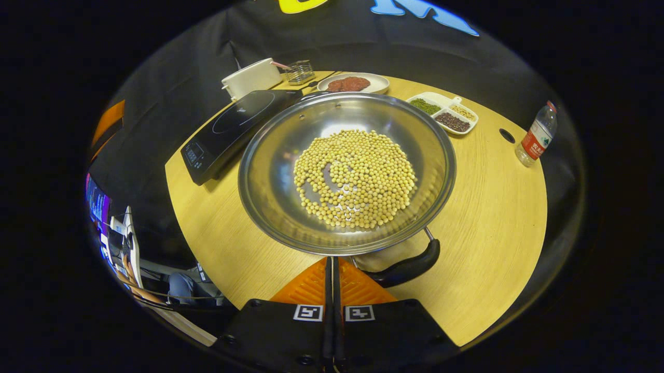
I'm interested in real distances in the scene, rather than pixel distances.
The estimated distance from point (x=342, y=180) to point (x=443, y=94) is 49.5 centimetres.
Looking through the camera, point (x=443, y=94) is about 35.6 centimetres away.
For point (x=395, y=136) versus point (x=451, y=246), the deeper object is point (x=395, y=136).
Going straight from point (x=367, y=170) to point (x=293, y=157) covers 11.4 centimetres.
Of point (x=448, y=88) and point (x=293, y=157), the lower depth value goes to point (x=293, y=157).
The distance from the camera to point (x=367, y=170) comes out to 22.2 centimetres.
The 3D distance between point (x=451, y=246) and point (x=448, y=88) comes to 56.1 centimetres.
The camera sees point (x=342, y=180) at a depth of 22.3 centimetres.
